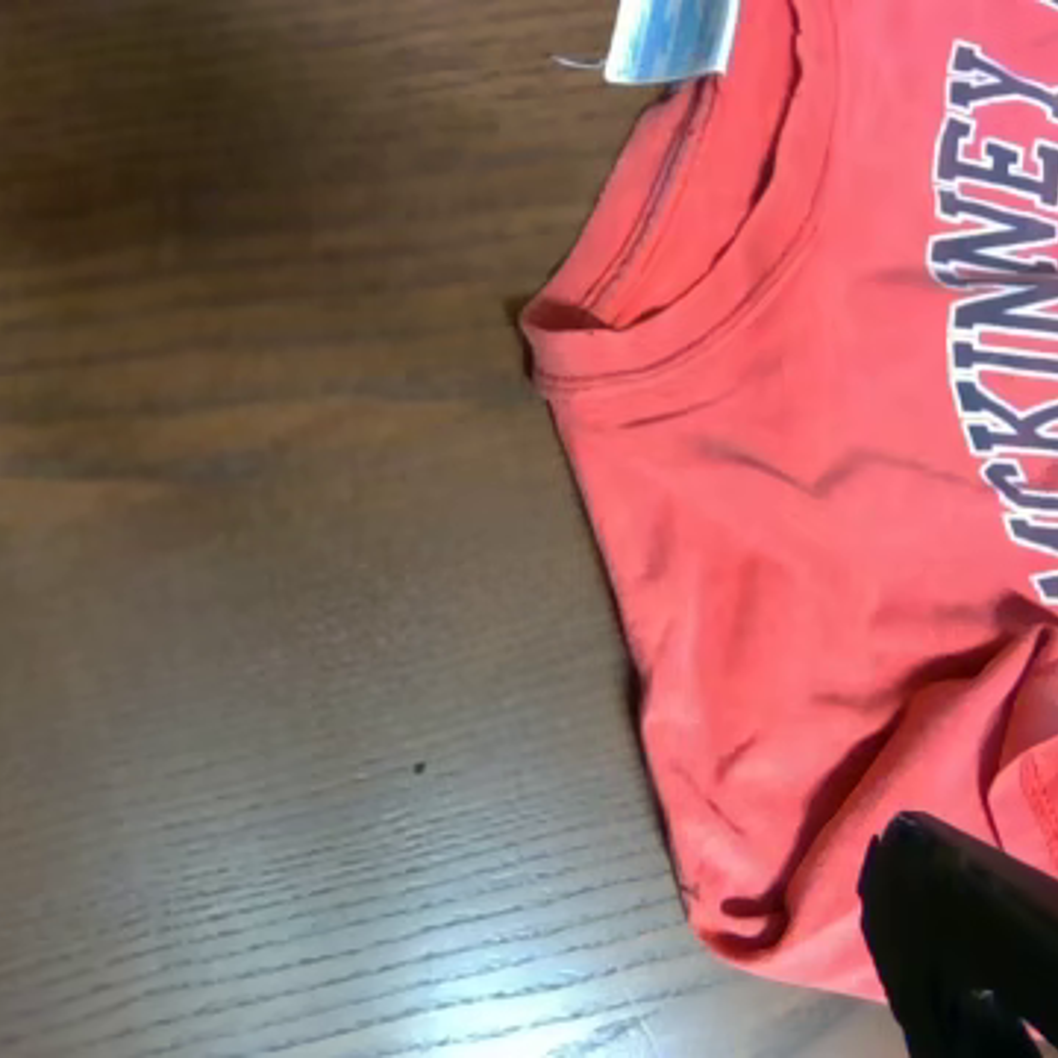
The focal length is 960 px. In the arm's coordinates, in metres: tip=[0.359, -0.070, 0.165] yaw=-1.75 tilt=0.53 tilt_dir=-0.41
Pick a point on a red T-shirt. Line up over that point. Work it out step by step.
Red T-shirt: pixel (938, 312)
Spot straight below the gripper: (322, 687)
Offset right in the image ≈ 0.184 m
Offset up in the image ≈ 0.114 m
Image right, in the arm's axes = (cos(yaw), sin(yaw)) = (cos(-1.75), sin(-1.75)) = (-0.178, -0.984)
Image up, in the arm's axes = (-sin(yaw), cos(yaw)) = (0.984, -0.178)
Move = offset right × image right + offset up × image up = 0.184 × (-0.178, -0.984) + 0.114 × (0.984, -0.178) = (0.079, -0.201) m
New position = tip + move = (0.359, -0.070) + (0.079, -0.201) = (0.438, -0.271) m
Length of the move = √(0.079² + (-0.201)²) = 0.216 m
Lined up already (within 0.02 m)? 0.216 ≥ 0.02, so no
